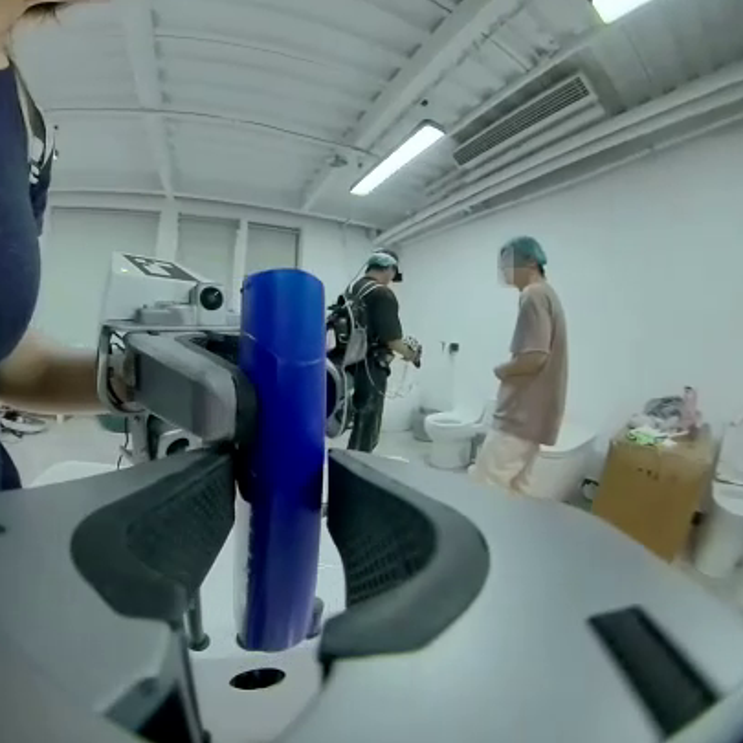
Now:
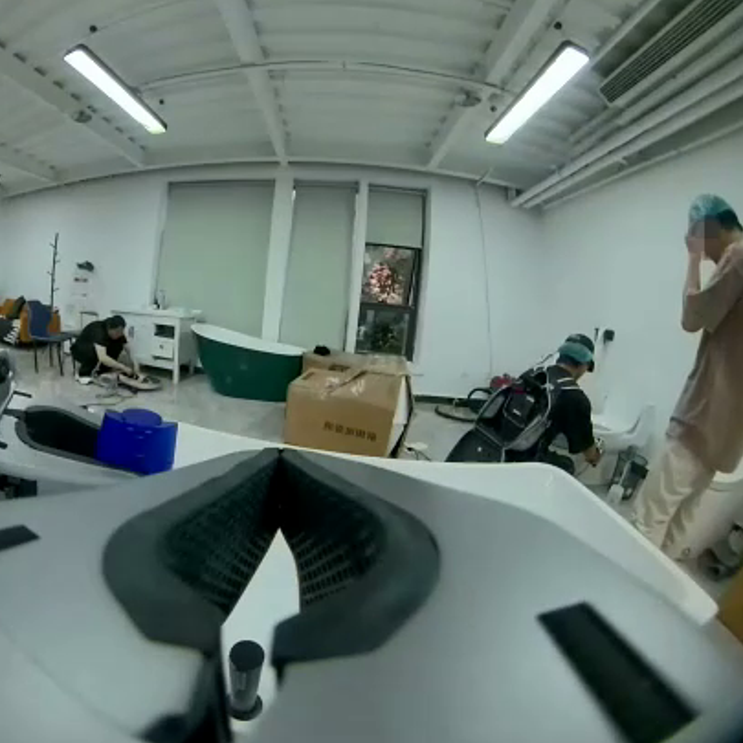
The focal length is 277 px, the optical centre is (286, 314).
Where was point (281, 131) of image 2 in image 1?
[170, 169]
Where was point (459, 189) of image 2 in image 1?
[328, 229]
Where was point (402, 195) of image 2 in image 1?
[278, 232]
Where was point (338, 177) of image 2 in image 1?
[221, 213]
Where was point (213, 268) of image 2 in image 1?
[95, 300]
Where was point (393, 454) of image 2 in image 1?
hidden
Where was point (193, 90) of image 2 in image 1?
[89, 120]
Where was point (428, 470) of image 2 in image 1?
hidden
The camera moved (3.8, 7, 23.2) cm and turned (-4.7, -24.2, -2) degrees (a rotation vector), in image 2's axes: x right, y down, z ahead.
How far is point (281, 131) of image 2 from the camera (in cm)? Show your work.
Same point in image 1: (170, 169)
Lens distortion: too large to triangulate
Estimated depth ≈ 259.4 cm
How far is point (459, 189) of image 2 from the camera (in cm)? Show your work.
Same point in image 1: (328, 229)
Lens distortion: too large to triangulate
Estimated depth ≈ 291.7 cm
